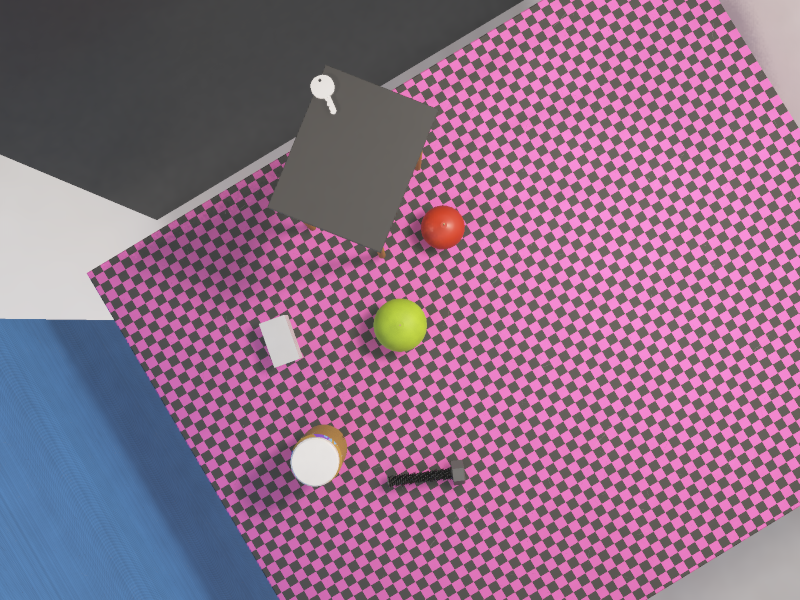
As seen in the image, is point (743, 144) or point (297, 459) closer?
point (297, 459)

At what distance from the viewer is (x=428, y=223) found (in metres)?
1.08

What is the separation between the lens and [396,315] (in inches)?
41.69

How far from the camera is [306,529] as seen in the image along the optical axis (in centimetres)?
111.9

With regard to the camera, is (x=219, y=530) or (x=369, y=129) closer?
(x=369, y=129)

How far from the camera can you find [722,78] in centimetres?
113.7

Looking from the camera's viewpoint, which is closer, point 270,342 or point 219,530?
point 270,342

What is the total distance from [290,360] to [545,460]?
0.41 m

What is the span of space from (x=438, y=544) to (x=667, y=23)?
2.809 feet

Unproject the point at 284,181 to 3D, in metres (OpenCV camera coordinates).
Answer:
(-0.133, -0.136, 0.865)

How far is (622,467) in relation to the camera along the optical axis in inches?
44.09

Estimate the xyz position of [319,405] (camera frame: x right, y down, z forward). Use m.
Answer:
(-0.120, 0.158, 1.125)

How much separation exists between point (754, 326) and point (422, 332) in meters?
0.50

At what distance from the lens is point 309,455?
100.3 centimetres

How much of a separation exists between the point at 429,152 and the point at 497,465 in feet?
1.57

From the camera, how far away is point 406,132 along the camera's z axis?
34.09 inches

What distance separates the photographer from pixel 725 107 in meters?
1.14

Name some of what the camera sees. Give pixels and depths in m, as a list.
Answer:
- jar [318,455]: 1.003 m
- block [280,340]: 1.095 m
